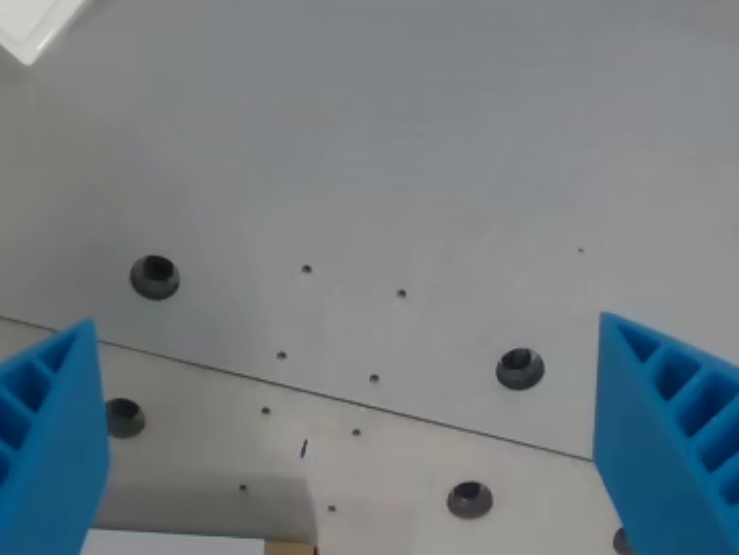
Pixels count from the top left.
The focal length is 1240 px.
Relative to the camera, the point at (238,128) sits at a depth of 43.3 centimetres.
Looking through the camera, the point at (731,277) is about 45.9 centimetres away.
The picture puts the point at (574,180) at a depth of 44.3 centimetres.
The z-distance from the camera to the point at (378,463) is 48.6 centimetres.
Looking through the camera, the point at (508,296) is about 45.9 centimetres away.
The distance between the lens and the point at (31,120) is 43.0 centimetres.
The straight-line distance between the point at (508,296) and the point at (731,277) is 8.1 centimetres.
